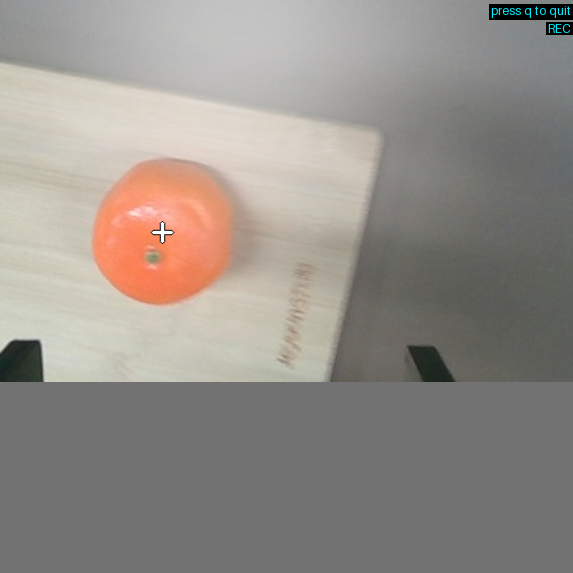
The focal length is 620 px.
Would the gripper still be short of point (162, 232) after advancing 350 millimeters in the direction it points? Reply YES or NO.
NO
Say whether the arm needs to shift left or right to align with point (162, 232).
left
